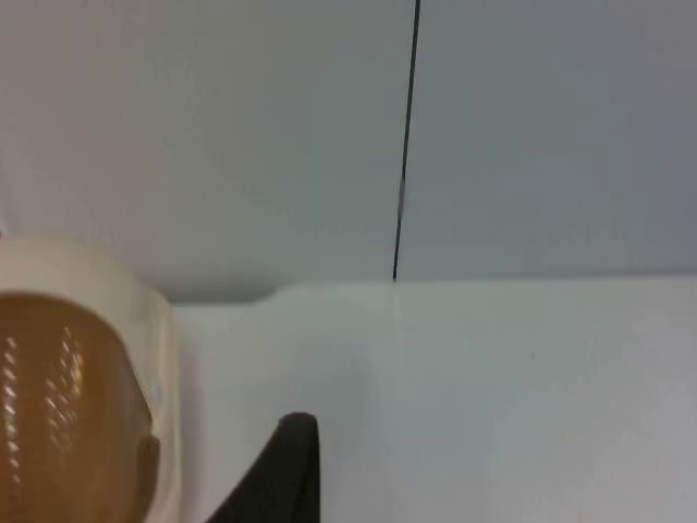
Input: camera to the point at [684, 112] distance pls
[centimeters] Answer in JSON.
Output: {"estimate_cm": 59.7}
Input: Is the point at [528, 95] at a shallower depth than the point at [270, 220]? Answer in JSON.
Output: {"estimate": true}
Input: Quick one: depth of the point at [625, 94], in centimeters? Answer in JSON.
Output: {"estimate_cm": 58.0}
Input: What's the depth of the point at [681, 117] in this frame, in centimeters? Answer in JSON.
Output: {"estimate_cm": 59.9}
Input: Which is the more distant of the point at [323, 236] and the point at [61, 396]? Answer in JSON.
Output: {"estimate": "point at [323, 236]"}
